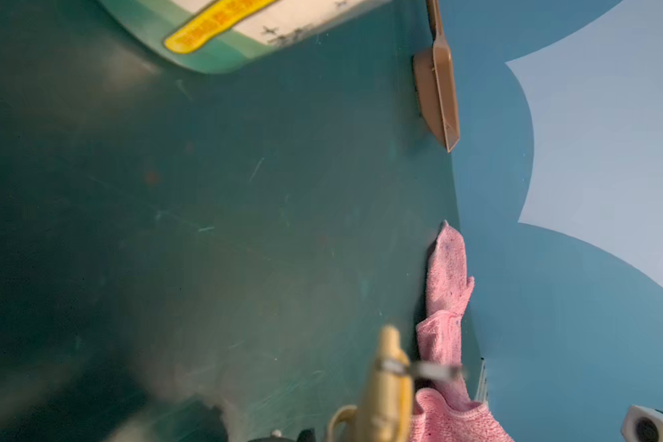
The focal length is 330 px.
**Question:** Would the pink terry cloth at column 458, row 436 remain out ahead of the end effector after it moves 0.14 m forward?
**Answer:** Nope

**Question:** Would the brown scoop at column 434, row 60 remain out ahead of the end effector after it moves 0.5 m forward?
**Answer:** Nope

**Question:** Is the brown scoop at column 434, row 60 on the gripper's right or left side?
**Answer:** My answer: right.

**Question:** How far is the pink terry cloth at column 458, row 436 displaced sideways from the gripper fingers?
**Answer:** Something like 3.8 in to the right.

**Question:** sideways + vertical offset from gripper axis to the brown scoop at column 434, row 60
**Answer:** It's 3.7 in to the right and 3.5 in up.

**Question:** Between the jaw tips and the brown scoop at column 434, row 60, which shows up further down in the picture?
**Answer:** The jaw tips are further down in the picture.

